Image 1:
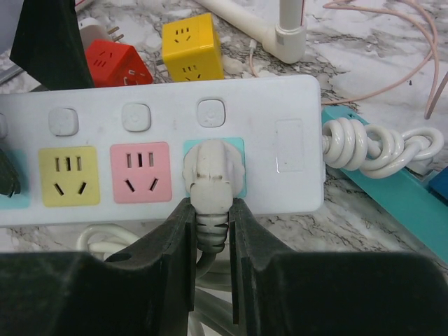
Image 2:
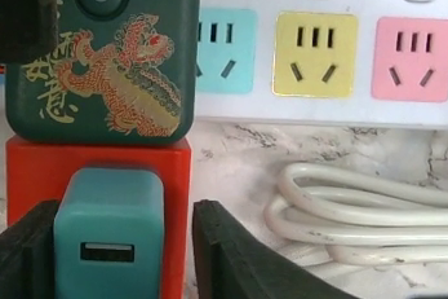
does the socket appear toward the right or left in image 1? left
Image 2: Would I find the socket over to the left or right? right
